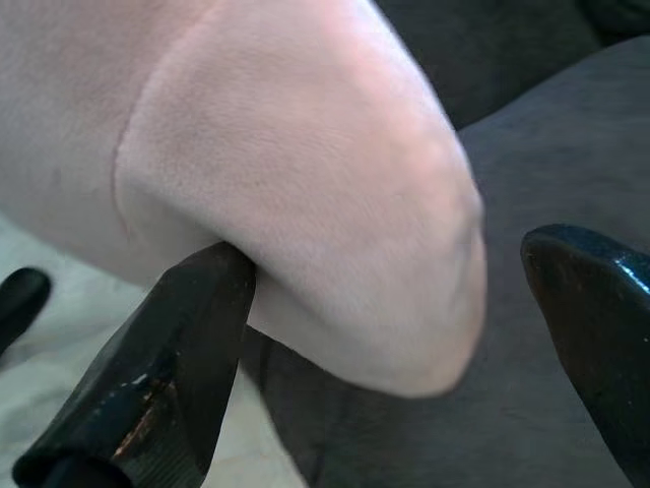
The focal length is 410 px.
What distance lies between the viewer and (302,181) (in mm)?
79

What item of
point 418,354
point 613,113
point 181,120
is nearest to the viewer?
point 181,120

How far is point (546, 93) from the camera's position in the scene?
33.1cm

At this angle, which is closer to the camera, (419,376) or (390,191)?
(390,191)

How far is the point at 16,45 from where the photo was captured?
0.252 ft

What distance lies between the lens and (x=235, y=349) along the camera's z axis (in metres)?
0.080

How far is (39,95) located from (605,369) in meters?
0.121

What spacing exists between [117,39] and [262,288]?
0.058 meters

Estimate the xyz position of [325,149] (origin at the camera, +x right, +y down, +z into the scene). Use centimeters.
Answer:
(0.0, -1.7, 7.9)

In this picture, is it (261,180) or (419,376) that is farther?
(419,376)

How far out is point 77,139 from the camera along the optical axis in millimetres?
85

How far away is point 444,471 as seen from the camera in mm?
186

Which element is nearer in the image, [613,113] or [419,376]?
[419,376]

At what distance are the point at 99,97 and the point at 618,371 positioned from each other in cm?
10.9

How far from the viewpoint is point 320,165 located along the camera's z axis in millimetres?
79

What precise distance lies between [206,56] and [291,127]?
0.020 m

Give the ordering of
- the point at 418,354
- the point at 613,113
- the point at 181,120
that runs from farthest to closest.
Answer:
the point at 613,113 → the point at 418,354 → the point at 181,120

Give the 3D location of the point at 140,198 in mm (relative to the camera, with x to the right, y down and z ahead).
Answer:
(-39, -8, 87)

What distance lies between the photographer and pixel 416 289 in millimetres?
92

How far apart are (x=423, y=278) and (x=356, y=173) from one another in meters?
0.029

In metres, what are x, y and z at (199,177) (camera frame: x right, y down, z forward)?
(-0.024, -0.012, 0.080)

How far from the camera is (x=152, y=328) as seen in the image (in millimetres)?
63

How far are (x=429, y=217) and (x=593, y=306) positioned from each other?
0.035 meters
